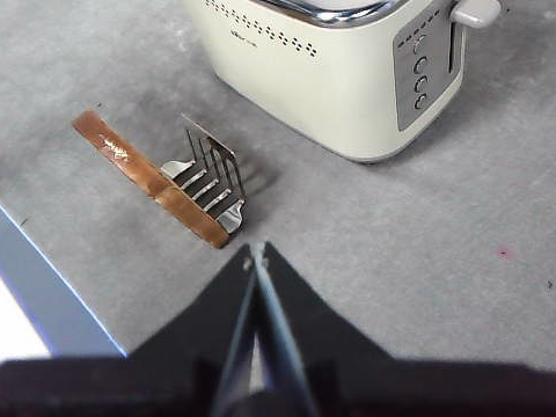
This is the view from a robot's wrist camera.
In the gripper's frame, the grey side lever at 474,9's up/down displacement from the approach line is 35mm up.
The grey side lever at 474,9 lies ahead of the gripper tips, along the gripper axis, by 276mm.
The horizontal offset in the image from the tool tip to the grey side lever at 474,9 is 152mm right.
